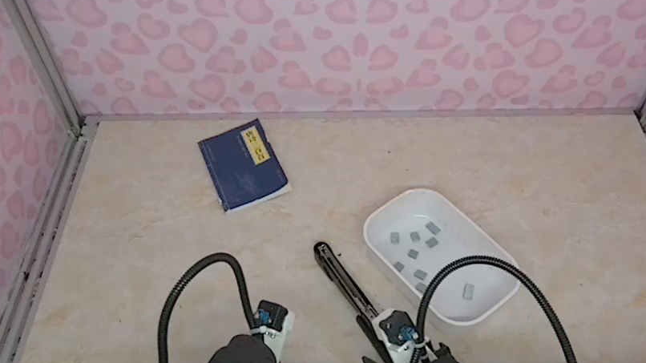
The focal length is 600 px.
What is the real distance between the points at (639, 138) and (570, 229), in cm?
30.4
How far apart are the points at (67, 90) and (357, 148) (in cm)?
59.5
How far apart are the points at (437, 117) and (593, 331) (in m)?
0.504
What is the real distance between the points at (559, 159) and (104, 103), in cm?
92.6
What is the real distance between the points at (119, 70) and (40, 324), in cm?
49.9
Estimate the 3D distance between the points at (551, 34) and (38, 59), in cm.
96.4
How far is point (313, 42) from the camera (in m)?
1.136
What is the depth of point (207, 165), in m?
1.150
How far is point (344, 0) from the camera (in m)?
1.069
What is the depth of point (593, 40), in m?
1.130
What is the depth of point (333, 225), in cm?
106.7
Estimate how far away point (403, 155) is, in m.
1.176
